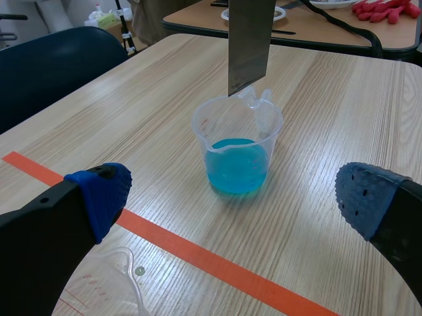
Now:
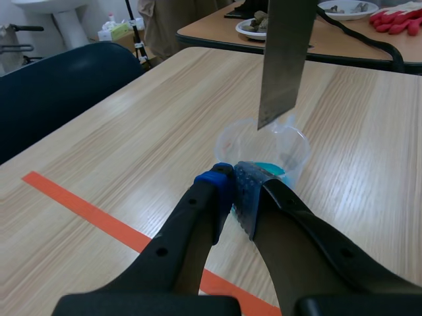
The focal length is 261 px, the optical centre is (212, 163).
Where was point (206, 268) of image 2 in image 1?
[183, 237]
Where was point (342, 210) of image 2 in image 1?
[316, 183]
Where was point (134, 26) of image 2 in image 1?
[121, 16]
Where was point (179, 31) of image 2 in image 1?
[165, 19]
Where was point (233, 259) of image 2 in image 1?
[210, 228]
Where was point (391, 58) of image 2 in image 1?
[371, 45]
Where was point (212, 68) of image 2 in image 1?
[197, 54]
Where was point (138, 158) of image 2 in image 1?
[120, 138]
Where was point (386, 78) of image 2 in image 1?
[365, 63]
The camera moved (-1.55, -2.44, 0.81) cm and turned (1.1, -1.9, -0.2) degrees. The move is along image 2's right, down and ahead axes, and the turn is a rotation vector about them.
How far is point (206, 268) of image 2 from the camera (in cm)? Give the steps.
Same point in image 1: (183, 237)
Lens distortion: small
Corrected for the turn = (183, 237) rotated by (-1.1, 1.9, 0.2) degrees = (191, 242)
Disparity in y = 242 - 268 = -26 px
Pixels from centre = 242 - 163 = 79 px
Depth = (focal length · move down - pixels from centre · move ahead) / disparity = (261 · (-2.44) - 79 · 0.81) / (-26) = (-636.84 - 63.99) / (-26) = -700.83 / (-26) = 27.0 cm
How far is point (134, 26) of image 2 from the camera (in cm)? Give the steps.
Same point in image 1: (121, 16)
Lens distortion: small
Corrected for the turn = (121, 16) rotated by (-1.1, 1.9, 0.2) degrees = (132, 24)
Disparity in x = 132 - 134 = -2 px, too small to triangulate
Depth ≈ 174.0 cm
